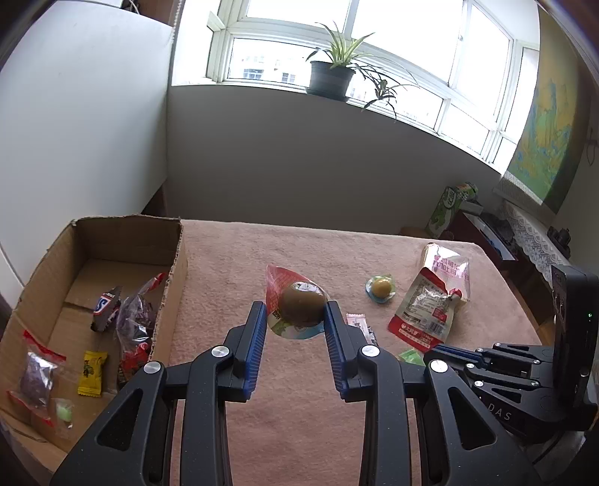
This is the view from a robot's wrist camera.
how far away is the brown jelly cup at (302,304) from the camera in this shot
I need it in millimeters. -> The camera is 115mm from the brown jelly cup at (302,304).
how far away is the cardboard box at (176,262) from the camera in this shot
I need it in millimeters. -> The camera is 177mm from the cardboard box at (176,262).
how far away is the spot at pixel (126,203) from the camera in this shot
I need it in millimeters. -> The camera is 432mm from the spot at pixel (126,203).
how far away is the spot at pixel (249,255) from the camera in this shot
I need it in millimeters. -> The camera is 288mm from the spot at pixel (249,255).
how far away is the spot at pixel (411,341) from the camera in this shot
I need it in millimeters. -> The camera is 229mm from the spot at pixel (411,341).
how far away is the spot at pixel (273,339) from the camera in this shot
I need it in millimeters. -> The camera is 208mm from the spot at pixel (273,339).
